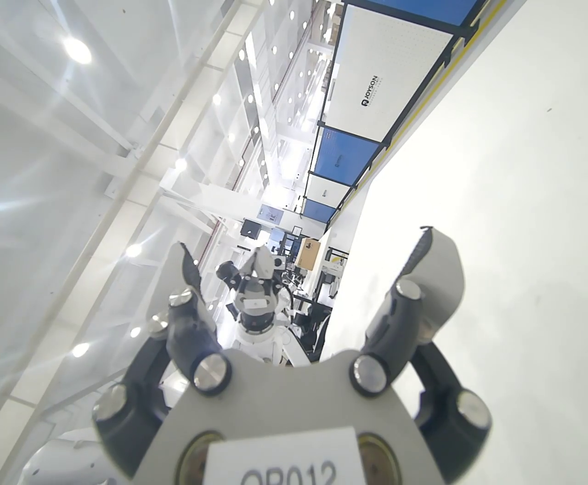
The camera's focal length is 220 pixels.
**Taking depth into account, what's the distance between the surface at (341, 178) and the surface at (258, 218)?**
~256 centimeters

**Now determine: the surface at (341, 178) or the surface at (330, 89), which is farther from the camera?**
The surface at (341, 178)

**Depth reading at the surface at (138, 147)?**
~486 centimeters

